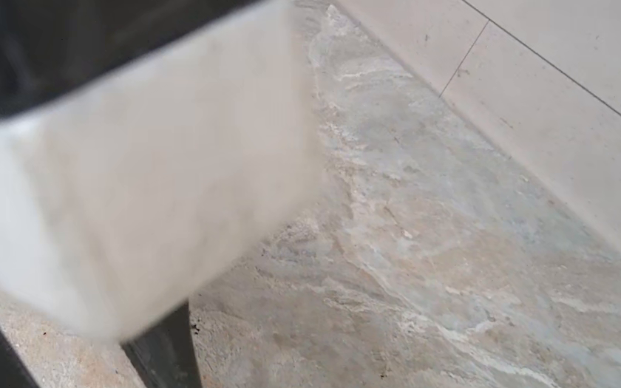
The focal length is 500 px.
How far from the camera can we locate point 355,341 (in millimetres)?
357

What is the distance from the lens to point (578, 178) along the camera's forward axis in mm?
564

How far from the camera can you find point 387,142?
52.6 cm

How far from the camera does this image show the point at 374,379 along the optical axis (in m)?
0.343

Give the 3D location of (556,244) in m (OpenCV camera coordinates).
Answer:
(0.199, 0.046, 0.502)

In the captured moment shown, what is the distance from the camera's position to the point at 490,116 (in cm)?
61.4

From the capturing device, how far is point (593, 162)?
55.4 centimetres

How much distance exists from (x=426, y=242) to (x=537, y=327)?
9.5 cm

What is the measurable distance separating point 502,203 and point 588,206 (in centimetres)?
9.5

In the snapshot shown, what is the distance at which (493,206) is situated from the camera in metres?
0.510

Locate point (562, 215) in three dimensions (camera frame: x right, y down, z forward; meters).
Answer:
(0.215, 0.023, 0.533)

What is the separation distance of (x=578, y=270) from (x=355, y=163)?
0.197 meters

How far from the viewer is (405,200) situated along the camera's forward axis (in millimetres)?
477

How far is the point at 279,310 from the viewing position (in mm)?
350

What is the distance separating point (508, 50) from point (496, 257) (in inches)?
8.85

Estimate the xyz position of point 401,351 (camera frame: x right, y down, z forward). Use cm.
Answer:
(5.8, 10.4, 36.6)

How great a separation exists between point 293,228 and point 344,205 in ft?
0.187

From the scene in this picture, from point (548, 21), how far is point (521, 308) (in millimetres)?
270
